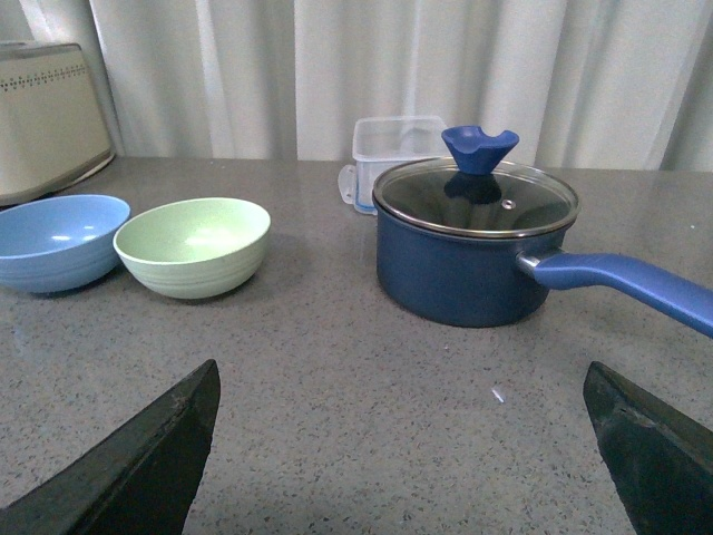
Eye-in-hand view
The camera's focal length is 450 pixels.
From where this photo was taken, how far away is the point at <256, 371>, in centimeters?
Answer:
31.8
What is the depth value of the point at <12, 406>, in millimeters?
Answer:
293
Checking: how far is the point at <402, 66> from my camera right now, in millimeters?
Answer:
669
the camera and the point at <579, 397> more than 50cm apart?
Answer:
Nope.
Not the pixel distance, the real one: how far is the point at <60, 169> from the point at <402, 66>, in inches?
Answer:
20.5
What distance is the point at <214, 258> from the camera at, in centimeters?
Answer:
34.8
